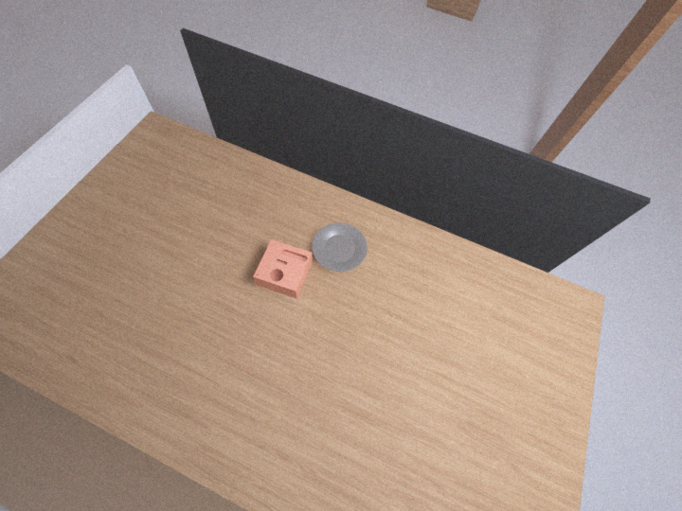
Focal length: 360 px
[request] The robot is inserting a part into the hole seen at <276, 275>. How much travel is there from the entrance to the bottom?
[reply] 39 millimetres.
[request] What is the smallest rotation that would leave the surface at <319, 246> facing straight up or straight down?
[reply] 20 degrees.
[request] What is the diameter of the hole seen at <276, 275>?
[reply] 39 millimetres.
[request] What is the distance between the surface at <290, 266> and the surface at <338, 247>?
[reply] 184 millimetres.
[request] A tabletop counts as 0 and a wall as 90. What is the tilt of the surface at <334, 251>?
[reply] 0 degrees.
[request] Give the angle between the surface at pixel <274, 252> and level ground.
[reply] 0 degrees.
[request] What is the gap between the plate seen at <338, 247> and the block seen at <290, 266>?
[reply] 11 millimetres.
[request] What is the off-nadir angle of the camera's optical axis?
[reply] 26 degrees.
